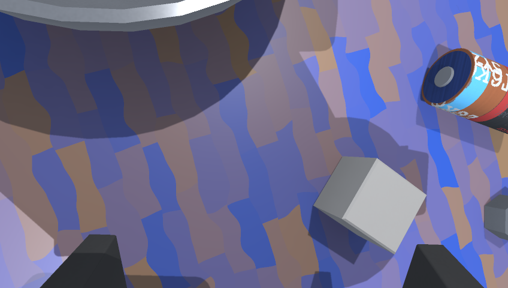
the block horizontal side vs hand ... Right
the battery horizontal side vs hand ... Right
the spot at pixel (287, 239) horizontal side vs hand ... Right
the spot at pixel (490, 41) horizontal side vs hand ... Right
